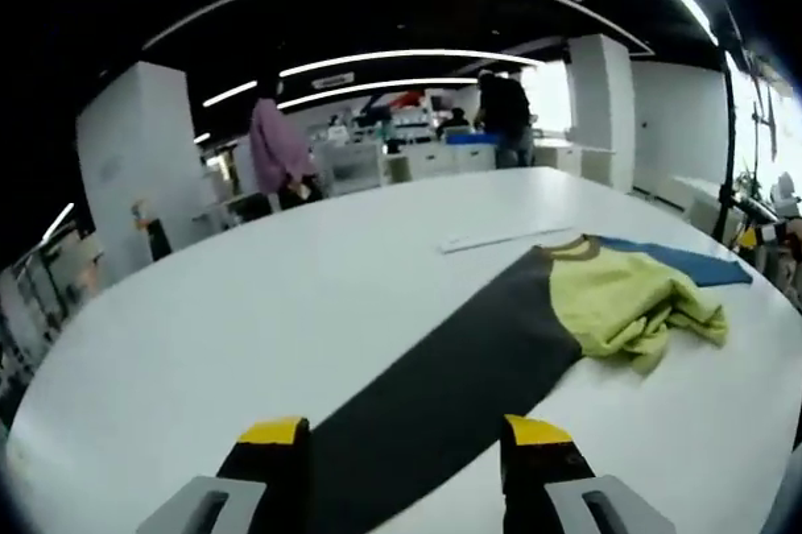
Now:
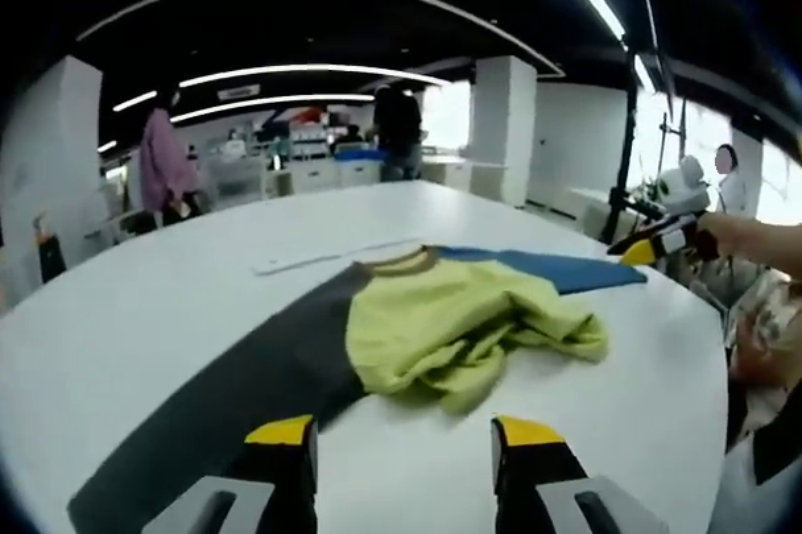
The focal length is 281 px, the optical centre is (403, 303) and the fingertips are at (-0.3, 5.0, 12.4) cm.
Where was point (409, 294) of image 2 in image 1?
[590, 277]
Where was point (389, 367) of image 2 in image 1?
[598, 335]
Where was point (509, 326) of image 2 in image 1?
[669, 309]
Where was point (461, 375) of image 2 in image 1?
[644, 343]
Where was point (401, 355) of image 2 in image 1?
[604, 326]
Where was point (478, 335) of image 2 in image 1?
[651, 314]
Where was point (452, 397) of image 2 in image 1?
[642, 360]
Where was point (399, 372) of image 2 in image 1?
[606, 339]
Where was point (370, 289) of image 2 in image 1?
[556, 270]
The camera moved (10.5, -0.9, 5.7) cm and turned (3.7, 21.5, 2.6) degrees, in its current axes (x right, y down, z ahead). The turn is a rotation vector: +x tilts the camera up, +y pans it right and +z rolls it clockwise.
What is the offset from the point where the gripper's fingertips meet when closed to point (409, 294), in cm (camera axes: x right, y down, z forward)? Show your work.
Same point in image 1: (590, 277)
Lens distortion: too large to triangulate
Depth: about 31.0 cm
Right of the camera = (x - centre x) * depth / focal length = (409 - 403) * 31.0 / 281 = 0.7 cm
Down from the camera = (y - centre y) * depth / focal length = (294 - 303) * 31.0 / 281 = -1.0 cm
Offset = (right, down, depth) - fingertips = (0.7, -1.0, 31.0) - (-0.3, 5.0, 12.4) = (1.0, -6.0, 18.6) cm
Between the fingers? no
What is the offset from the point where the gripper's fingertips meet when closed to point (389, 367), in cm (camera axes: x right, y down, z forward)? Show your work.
Same point in image 1: (598, 335)
Lens distortion: too large to triangulate
Depth: about 21.5 cm
Right of the camera = (x - centre x) * depth / focal length = (389 - 403) * 21.5 / 281 = -1.1 cm
Down from the camera = (y - centre y) * depth / focal length = (367 - 303) * 21.5 / 281 = 4.9 cm
Offset = (right, down, depth) - fingertips = (-1.1, 4.9, 21.5) - (-0.3, 5.0, 12.4) = (-0.8, -0.1, 9.1) cm
Between the fingers? no
